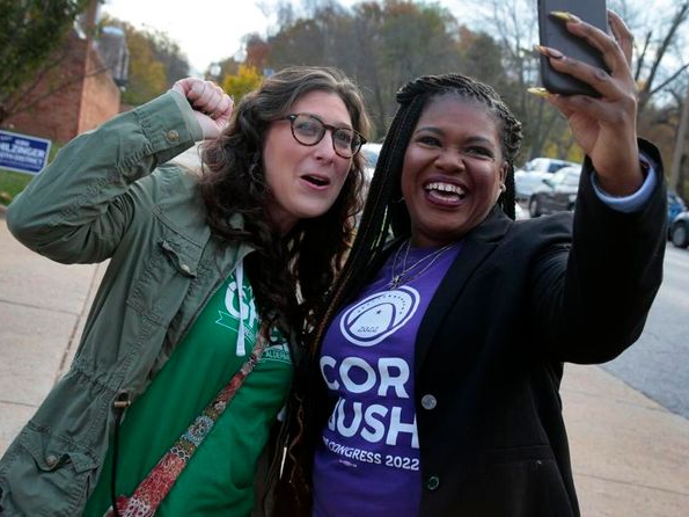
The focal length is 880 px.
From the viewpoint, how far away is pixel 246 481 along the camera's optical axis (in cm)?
218

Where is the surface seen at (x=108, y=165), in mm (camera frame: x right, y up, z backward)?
(-540, 213, -2018)

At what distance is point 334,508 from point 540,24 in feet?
3.88

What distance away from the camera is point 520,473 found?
178 cm

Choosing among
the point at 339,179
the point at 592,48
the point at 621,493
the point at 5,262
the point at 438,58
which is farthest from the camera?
the point at 438,58

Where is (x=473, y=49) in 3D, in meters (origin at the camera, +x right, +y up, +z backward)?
(8.20, 13.33, -56.50)

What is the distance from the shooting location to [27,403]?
4.46 m

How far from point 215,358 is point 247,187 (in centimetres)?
50

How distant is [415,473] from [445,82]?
99 cm

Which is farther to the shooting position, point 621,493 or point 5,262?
point 5,262

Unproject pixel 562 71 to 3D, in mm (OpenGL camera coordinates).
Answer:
(351, 301, -1428)

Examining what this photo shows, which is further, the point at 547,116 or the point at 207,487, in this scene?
the point at 547,116

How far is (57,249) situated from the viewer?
2.05 meters

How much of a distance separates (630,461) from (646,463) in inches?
3.9

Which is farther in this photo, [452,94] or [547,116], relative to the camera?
[547,116]

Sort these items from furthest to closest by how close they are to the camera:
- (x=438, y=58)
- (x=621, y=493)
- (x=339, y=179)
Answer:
1. (x=438, y=58)
2. (x=621, y=493)
3. (x=339, y=179)

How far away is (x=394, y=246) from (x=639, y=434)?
12.8ft

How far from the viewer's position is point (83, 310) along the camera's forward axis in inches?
265

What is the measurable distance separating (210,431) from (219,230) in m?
0.48

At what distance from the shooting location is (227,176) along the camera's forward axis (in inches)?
89.7

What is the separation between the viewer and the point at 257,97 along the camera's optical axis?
2.44 metres

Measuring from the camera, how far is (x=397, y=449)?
1926mm

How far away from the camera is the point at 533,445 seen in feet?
5.91
